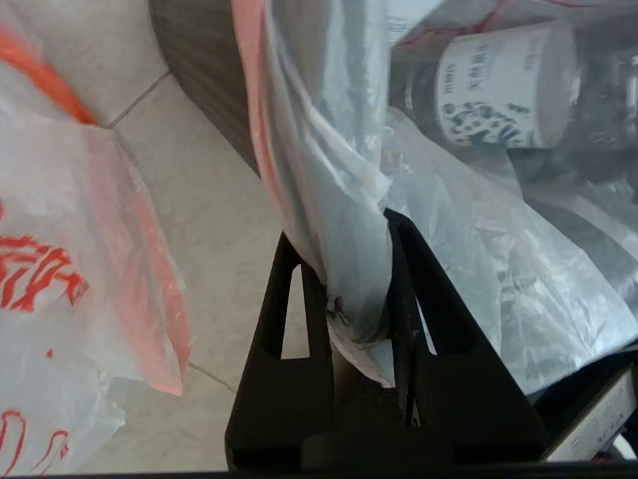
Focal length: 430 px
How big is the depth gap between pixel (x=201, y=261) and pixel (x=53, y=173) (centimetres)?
22.8 cm

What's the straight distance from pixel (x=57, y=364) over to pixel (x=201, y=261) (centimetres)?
16.7 cm

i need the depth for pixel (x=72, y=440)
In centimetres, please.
23.9 cm

